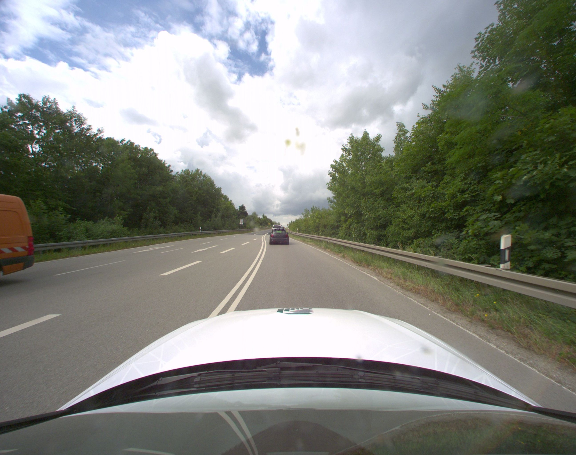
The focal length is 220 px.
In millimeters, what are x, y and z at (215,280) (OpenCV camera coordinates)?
(-2222, 1558, 6288)

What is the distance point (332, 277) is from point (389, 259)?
9.66ft

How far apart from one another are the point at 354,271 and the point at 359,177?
789 cm

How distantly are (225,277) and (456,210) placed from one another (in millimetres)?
7781

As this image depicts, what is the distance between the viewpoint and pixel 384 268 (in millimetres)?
6992

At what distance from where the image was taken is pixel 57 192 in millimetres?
18419

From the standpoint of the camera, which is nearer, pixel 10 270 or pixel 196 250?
pixel 10 270

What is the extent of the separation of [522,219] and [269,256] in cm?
914

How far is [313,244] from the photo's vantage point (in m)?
18.1

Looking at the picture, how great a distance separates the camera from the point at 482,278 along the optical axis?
387 cm

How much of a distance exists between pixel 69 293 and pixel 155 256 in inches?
269

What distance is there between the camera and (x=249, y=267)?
821cm

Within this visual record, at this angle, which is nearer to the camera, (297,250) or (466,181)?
(466,181)

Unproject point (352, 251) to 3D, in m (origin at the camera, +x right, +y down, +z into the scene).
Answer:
(3.19, 1.29, 11.35)

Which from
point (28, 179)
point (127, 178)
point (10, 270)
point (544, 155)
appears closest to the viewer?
point (544, 155)

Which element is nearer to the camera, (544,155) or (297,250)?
(544,155)

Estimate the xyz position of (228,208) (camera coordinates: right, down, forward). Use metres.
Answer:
(-18.82, -5.28, 63.96)

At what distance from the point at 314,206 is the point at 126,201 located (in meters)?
24.2

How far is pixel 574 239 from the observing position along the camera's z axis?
4071 millimetres

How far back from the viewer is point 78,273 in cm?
761

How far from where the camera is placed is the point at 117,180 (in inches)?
837

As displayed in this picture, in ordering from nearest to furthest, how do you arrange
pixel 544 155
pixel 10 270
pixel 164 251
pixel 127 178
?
pixel 544 155 < pixel 10 270 < pixel 164 251 < pixel 127 178

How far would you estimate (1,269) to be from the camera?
5.97 meters
